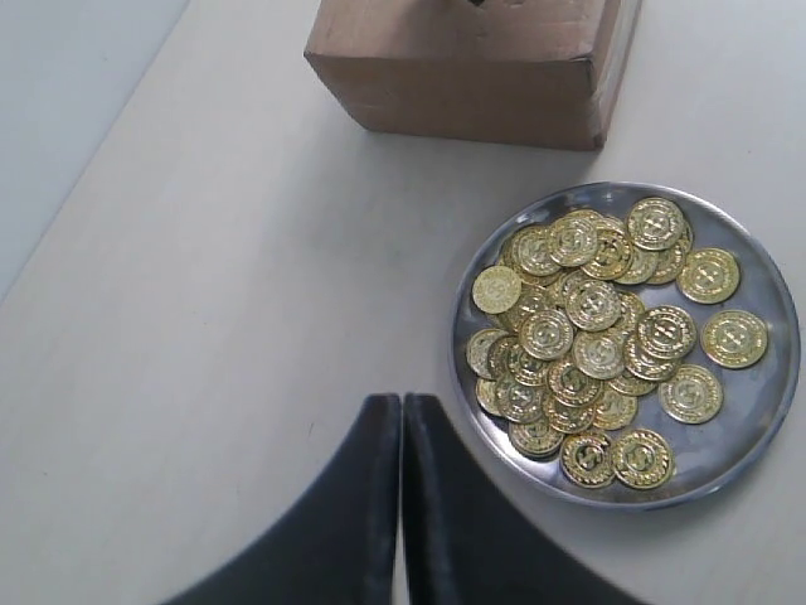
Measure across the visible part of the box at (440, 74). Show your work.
Actual size ≈ 20.3 cm
Edge pixels: (317, 74), (621, 74)
Size in pixels = 621 − 317 = 304 px
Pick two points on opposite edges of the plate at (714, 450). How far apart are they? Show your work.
Actual size ≈ 19.9 cm
Edge pixels: (619, 509), (630, 182)
Size in pixels = √((630 − 619)² + (509 − 182)²) = 327 px
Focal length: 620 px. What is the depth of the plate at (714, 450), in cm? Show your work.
Depth = focal length × actual size ÷ size in pixels = 620 × 19.9 ÷ 327 = 37.7 cm
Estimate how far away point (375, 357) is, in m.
0.448
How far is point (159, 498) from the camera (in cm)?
48.5
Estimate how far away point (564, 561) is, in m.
0.067
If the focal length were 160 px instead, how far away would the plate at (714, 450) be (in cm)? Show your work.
Depth = focal length × actual size ÷ size in pixels = 160 × 19.9 ÷ 327 = 9.7 cm
